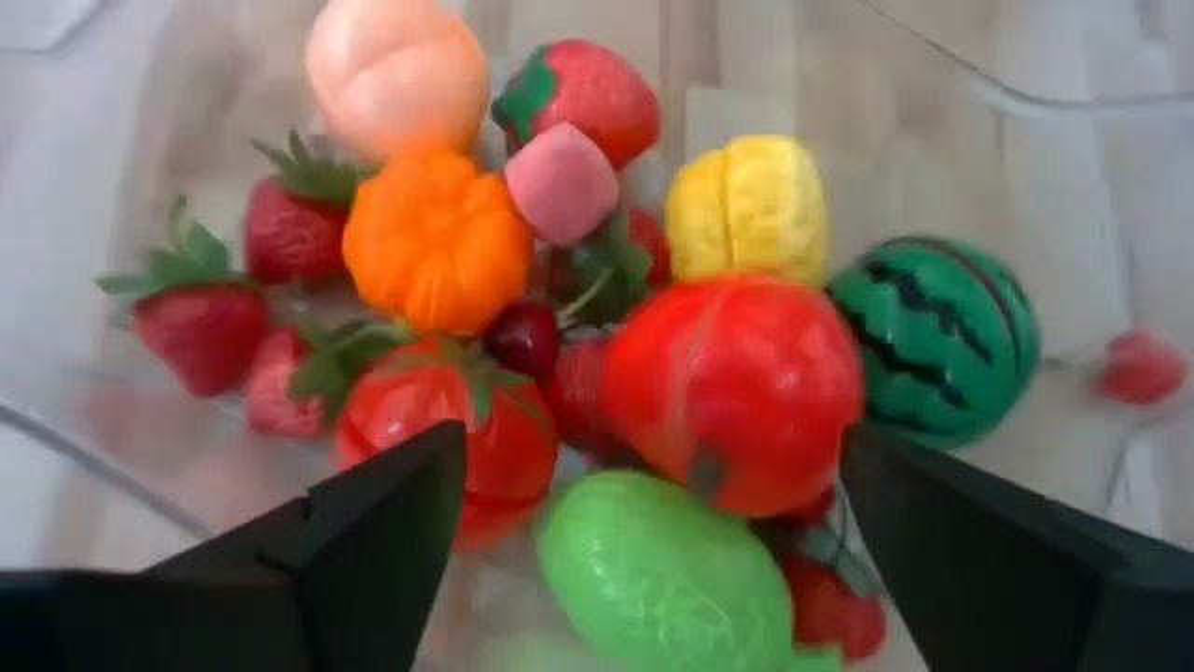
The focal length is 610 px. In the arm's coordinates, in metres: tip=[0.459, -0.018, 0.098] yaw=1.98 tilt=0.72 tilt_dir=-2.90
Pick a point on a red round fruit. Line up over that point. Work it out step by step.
Red round fruit: at (735, 391)
Going straight down, the gripper lands at: (623, 475)
Offset right in the picture ~ 0.019 m
Offset up in the picture ~ 0.014 m
Picture right, in the arm's axes = (cos(yaw), sin(yaw)) = (cos(1.98), sin(1.98)) = (-0.398, 0.917)
Picture up, in the arm's axes = (-sin(yaw), cos(yaw)) = (-0.917, -0.398)
Move = offset right * picture right + offset up * picture up = 0.019 * (-0.398, 0.917) + 0.014 * (-0.917, -0.398) = (-0.020, 0.012) m
Target = tip + move = (0.459, -0.018) + (-0.020, 0.012) = (0.439, -0.006) m
Length of the move = sqrt((-0.020)**2 + 0.012**2) = 0.023 m
Lined up before moving (within 0.02 m)? 0.023 >= 0.02, so no
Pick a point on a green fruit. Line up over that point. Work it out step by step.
Green fruit: at (652, 572)
Going straight down, the gripper lands at: (623, 475)
Offset right in the picture ~ 0.006 m
Offset up in the picture ~ -0.022 m
Picture right, in the arm's axes = (cos(yaw), sin(yaw)) = (cos(1.98), sin(1.98)) = (-0.398, 0.917)
Picture up, in the arm's axes = (-sin(yaw), cos(yaw)) = (-0.917, -0.398)
Move = offset right * picture right + offset up * picture up = 0.006 * (-0.398, 0.917) + (-0.022) * (-0.917, -0.398) = (0.018, 0.014) m
Target = tip + move = (0.459, -0.018) + (0.018, 0.014) = (0.477, -0.004) m
Length of the move = sqrt(0.018**2 + 0.014**2) = 0.023 m
Lined up before moving (within 0.02 m)? 0.023 >= 0.02, so no
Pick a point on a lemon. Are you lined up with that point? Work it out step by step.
Lemon: at (749, 211)
Going straight down, the gripper lands at: (623, 475)
Offset right in the picture ~ 0.033 m
Offset up in the picture ~ 0.069 m
Picture right, in the arm's axes = (cos(yaw), sin(yaw)) = (cos(1.98), sin(1.98)) = (-0.398, 0.917)
Picture up, in the arm's axes = (-sin(yaw), cos(yaw)) = (-0.917, -0.398)
Move = offset right * picture right + offset up * picture up = 0.033 * (-0.398, 0.917) + 0.069 * (-0.917, -0.398) = (-0.076, 0.003) m
Target = tip + move = (0.459, -0.018) + (-0.076, 0.003) = (0.383, -0.015) m
Length of the move = sqrt((-0.076)**2 + 0.003**2) = 0.076 m
Lined up (within 0.02 m)? 0.076 >= 0.02, so no
